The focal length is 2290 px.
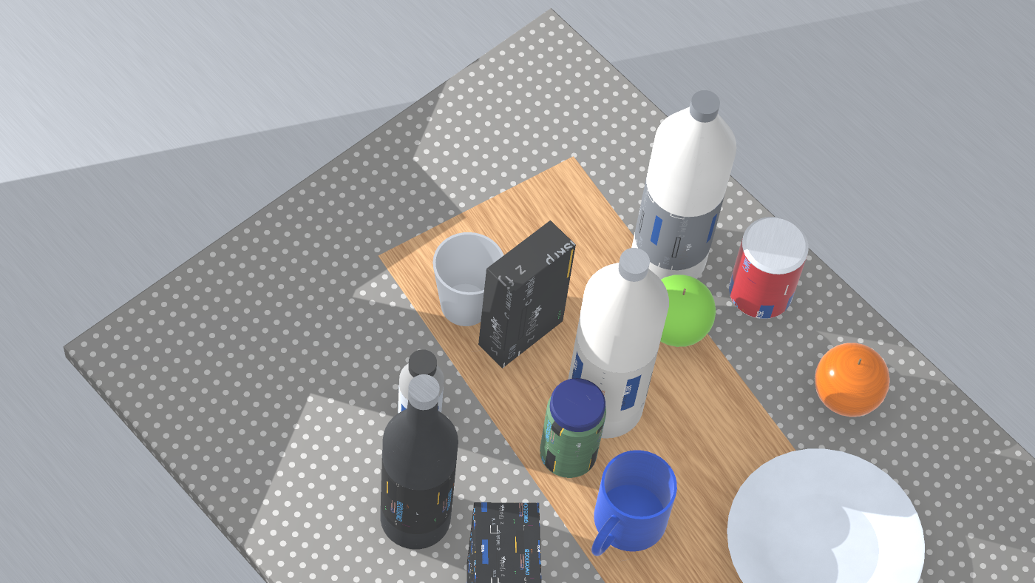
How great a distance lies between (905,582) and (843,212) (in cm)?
132.7

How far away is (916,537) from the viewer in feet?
8.11

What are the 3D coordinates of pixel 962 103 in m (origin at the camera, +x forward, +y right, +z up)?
(3.815, 0.740, 0.312)

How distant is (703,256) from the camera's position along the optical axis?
2595 millimetres

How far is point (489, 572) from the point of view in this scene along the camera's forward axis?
2.27m

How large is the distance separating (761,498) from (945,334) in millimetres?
1186

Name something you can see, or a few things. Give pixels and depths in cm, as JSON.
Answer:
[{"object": "can", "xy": [768, 267], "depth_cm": 252.3}, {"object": "bottle", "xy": [621, 337], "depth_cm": 232.7}]

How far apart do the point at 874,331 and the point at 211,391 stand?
2.471ft

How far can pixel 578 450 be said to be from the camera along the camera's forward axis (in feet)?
8.00

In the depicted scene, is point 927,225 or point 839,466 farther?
point 927,225

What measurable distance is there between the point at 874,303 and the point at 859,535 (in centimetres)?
116.9

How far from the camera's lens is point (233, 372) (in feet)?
8.33

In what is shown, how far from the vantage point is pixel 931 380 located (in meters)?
2.59

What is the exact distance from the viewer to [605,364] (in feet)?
7.82

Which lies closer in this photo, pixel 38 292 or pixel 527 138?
pixel 527 138

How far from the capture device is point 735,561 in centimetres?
244.1

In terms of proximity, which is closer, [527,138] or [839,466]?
[839,466]

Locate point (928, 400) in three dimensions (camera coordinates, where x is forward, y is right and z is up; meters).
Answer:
(2.579, 0.462, -0.123)
